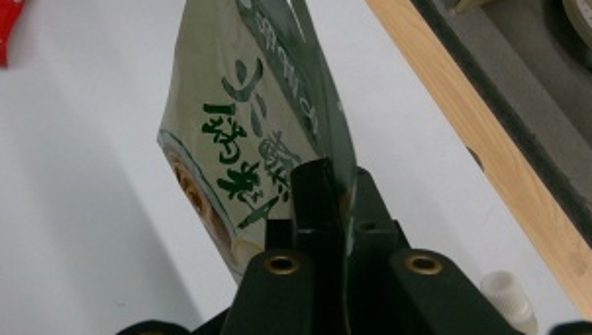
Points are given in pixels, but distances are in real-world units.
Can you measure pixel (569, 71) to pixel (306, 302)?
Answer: 73.4 in.
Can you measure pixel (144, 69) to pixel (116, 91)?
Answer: 1.2 in.
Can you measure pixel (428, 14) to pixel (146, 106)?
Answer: 53.4 in.
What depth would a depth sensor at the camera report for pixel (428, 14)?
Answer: 58.0 in.
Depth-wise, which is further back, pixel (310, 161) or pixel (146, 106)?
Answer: Pixel (146, 106).
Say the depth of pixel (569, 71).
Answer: 62.4 in.
